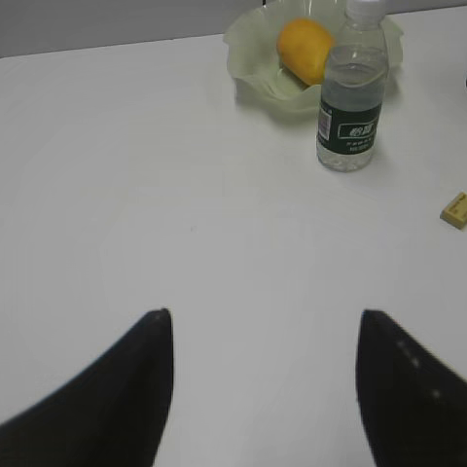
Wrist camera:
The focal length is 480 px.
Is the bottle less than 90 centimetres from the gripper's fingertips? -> Yes.
